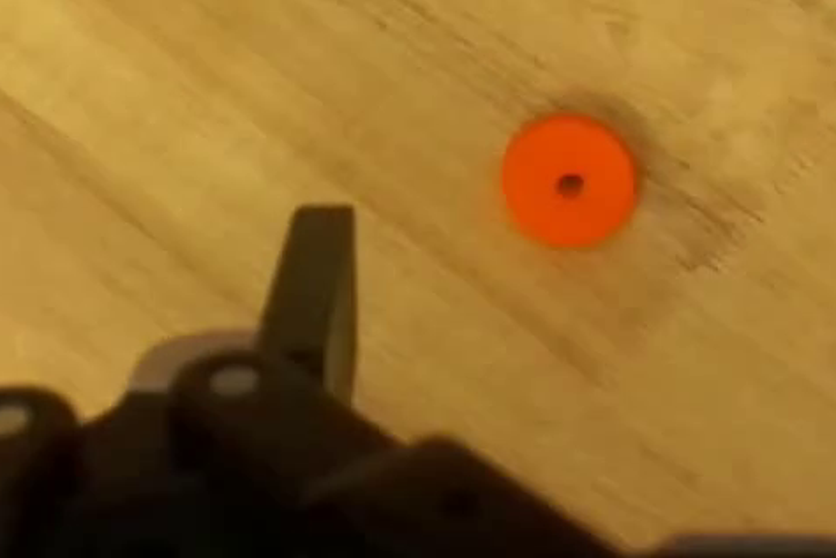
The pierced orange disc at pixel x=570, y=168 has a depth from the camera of 34.9 cm.
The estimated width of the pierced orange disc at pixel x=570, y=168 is 3.7 cm.
